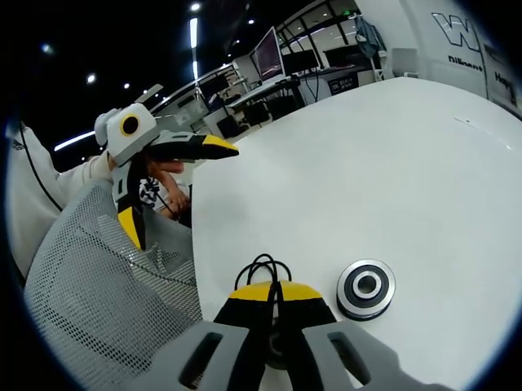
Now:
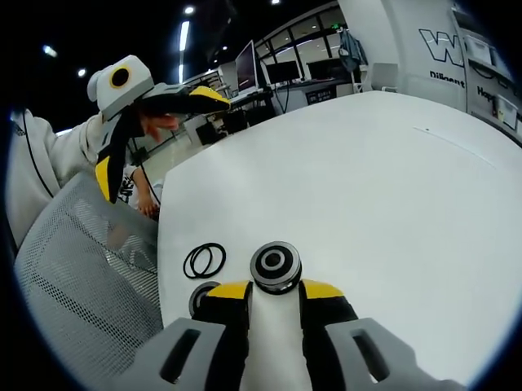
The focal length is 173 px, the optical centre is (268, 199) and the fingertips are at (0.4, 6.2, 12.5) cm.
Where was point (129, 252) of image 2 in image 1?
[156, 259]
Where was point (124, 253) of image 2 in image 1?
[151, 264]
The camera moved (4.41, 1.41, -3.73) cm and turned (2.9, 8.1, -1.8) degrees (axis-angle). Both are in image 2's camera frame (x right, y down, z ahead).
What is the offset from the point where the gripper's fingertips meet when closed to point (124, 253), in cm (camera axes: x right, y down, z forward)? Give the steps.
In image 1: (151, 264)
Lens distortion: too large to triangulate
Depth by eye: about 19.9 cm
Right of the camera: about -23.7 cm
Down from the camera: about 8.8 cm
Offset = (right, down, depth) - fingertips = (-23.7, 8.8, 19.9) - (0.4, 6.2, 12.5) = (-24.1, 2.6, 7.4) cm
Between the fingers? no
